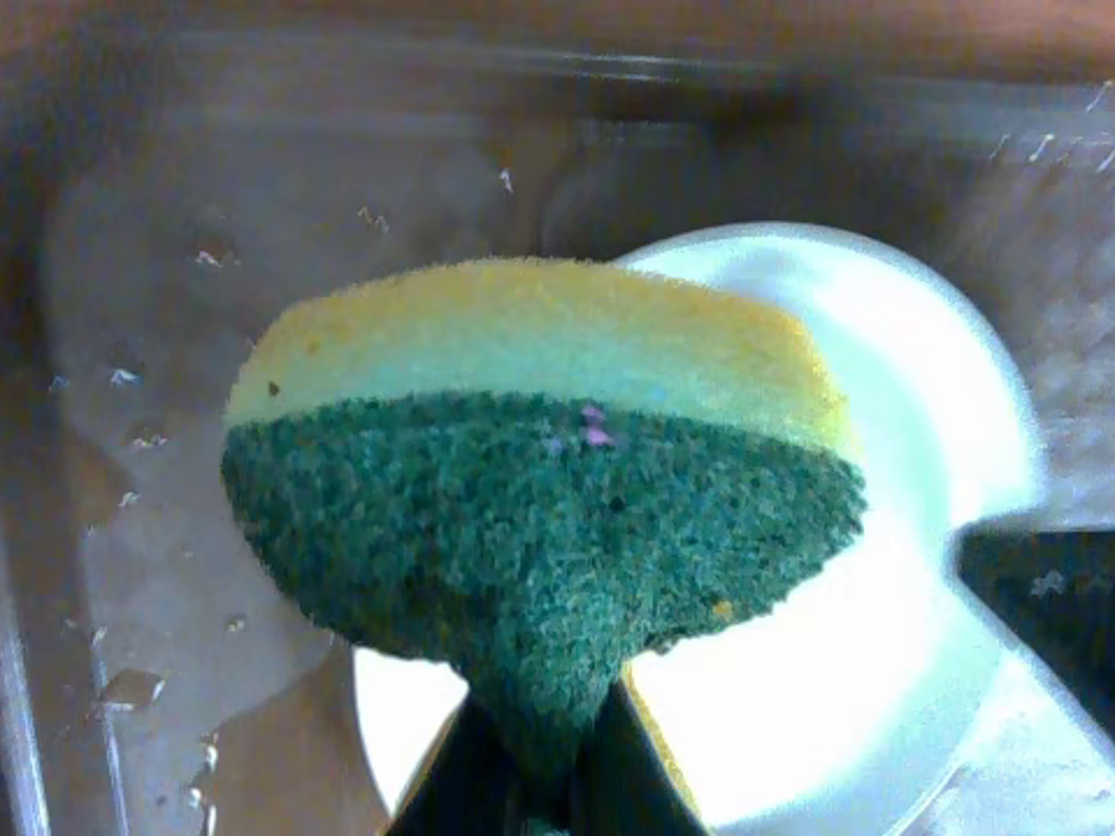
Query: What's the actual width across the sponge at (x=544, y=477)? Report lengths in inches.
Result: About 2.1in.
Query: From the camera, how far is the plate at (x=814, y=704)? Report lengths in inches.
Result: About 8.9in.
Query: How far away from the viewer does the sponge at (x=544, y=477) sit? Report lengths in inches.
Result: About 2.6in.
